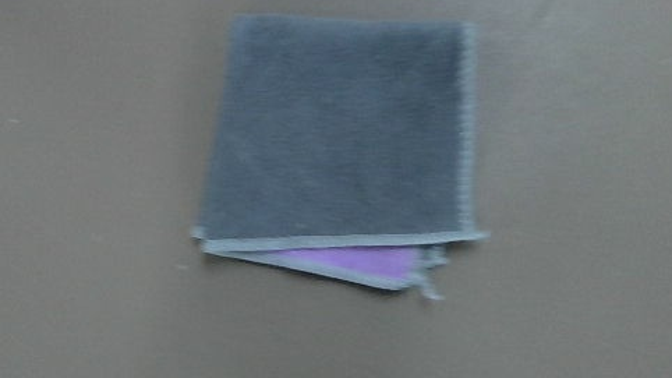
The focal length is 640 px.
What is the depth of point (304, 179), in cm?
33.9
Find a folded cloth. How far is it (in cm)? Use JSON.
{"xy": [339, 145], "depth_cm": 34.3}
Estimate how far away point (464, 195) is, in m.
0.326
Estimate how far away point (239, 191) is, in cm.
34.2
